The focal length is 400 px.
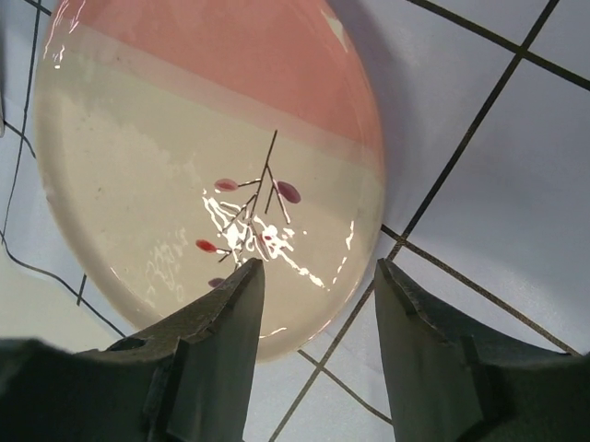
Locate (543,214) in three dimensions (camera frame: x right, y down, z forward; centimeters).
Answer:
(9.2, -0.3, 14.0)

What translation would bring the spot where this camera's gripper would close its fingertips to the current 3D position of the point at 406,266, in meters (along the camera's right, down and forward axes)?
(0.039, 0.003, 0.021)

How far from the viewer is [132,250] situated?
9.60 inches

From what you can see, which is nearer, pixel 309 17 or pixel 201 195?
pixel 309 17

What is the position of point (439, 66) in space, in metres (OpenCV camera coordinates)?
(0.053, -0.057, 0.143)

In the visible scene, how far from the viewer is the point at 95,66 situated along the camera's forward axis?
220 millimetres

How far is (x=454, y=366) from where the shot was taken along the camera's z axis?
0.199 ft

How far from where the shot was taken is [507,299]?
6.03 inches

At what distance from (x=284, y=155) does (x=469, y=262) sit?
0.092 meters

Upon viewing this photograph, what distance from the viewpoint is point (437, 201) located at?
15.7cm

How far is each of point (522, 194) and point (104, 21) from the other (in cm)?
21.6

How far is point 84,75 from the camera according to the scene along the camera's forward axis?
226mm

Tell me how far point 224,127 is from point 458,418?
0.164 m

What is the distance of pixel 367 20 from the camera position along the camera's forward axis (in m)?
0.152

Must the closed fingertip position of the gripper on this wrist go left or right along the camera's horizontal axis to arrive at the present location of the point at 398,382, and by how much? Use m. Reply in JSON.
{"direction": "right", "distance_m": 0.018}

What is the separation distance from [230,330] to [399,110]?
108mm

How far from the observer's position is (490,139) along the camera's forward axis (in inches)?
5.64

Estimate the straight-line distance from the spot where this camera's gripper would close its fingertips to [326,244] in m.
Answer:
0.032

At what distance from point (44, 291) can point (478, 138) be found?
12.52 inches

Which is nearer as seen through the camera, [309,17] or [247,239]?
[309,17]

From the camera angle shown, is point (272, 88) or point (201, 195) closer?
point (272, 88)

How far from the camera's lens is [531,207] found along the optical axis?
0.465 ft

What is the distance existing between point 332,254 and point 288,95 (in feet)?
0.239

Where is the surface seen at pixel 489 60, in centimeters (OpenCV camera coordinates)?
(7.0, -5.7, 13.6)

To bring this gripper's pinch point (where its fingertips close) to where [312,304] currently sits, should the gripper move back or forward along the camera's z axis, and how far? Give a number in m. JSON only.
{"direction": "forward", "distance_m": 0.044}

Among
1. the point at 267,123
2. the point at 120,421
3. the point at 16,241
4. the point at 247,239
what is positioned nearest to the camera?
the point at 120,421

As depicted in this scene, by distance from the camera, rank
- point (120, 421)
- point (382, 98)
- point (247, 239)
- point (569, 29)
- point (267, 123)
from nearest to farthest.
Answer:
point (120, 421) < point (569, 29) < point (382, 98) < point (267, 123) < point (247, 239)
